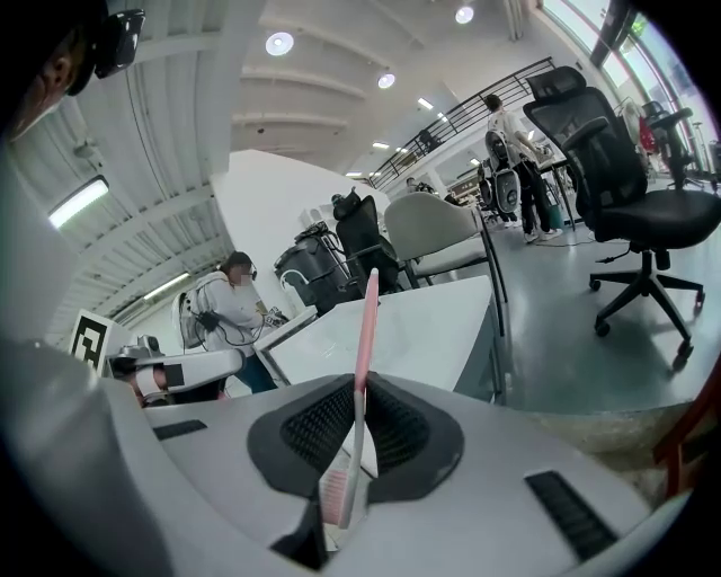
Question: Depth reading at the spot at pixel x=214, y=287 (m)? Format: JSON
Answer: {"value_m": 0.9}

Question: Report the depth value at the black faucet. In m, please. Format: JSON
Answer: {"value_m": null}

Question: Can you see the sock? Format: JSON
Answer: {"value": false}

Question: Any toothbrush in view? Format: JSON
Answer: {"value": true}

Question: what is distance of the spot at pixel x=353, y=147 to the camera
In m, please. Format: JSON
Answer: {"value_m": 4.8}

